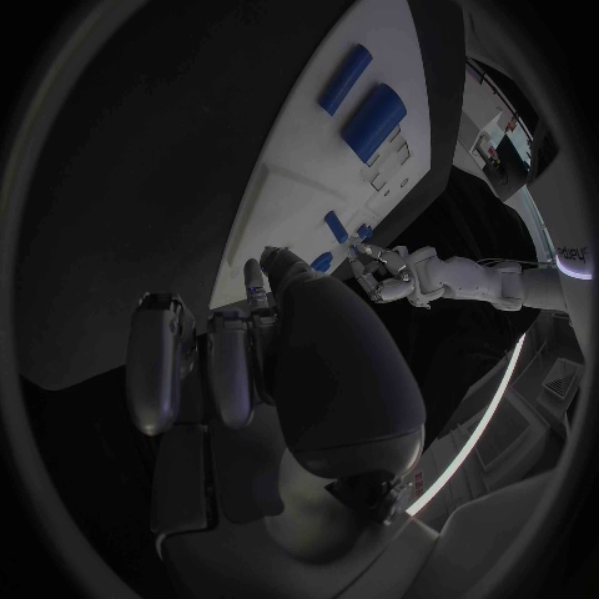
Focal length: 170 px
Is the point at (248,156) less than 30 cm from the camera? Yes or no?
Yes.
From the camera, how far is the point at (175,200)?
10.2 cm.
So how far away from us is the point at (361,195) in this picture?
23.4 cm.
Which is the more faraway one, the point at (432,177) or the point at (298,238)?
The point at (432,177).
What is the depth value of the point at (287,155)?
12.3 cm.
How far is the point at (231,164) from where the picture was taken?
10.9 cm.
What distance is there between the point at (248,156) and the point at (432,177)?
50.9 cm.
